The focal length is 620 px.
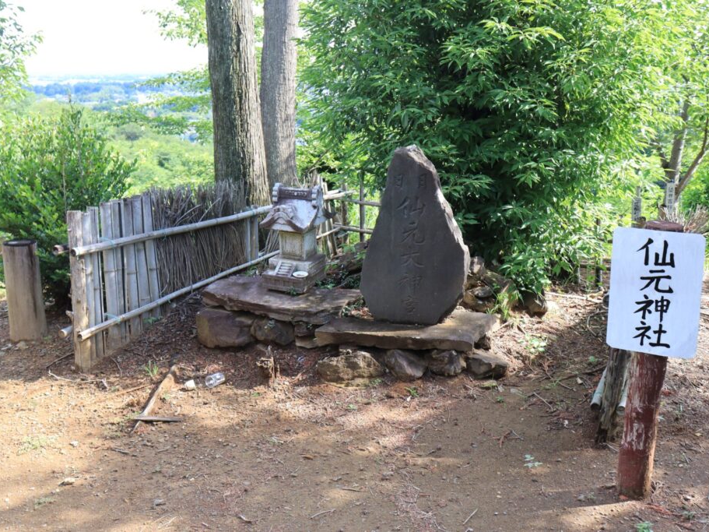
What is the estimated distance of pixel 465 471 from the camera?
414 centimetres

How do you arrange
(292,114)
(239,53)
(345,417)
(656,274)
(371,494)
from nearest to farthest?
(656,274) < (371,494) < (345,417) < (239,53) < (292,114)

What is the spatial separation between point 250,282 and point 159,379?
137 centimetres

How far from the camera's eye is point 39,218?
643 cm

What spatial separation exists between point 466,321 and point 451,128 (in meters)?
2.02

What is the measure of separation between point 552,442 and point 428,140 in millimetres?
3190

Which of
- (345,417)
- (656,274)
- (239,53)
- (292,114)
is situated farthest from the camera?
(292,114)

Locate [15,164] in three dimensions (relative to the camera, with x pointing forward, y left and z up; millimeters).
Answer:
(6573, 3527, 1055)

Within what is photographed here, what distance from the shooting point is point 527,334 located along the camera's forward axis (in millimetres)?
6163

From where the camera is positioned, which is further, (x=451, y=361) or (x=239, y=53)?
(x=239, y=53)

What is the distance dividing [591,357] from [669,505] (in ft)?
7.17

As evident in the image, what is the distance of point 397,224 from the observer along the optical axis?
5.48 meters

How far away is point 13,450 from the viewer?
4.59 metres

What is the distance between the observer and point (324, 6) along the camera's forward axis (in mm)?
6776

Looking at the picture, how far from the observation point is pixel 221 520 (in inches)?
147

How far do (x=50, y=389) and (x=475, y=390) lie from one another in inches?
144

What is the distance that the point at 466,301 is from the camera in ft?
20.5

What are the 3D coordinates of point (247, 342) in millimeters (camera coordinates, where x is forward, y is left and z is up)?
(6000, 1023, -732)

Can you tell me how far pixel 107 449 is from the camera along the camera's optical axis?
4601 mm

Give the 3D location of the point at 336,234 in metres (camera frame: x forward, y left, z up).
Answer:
(9.26, 0.26, 0.46)

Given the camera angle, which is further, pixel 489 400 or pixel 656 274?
pixel 489 400

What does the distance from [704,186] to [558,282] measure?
26.3 ft

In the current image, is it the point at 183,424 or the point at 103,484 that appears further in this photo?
the point at 183,424
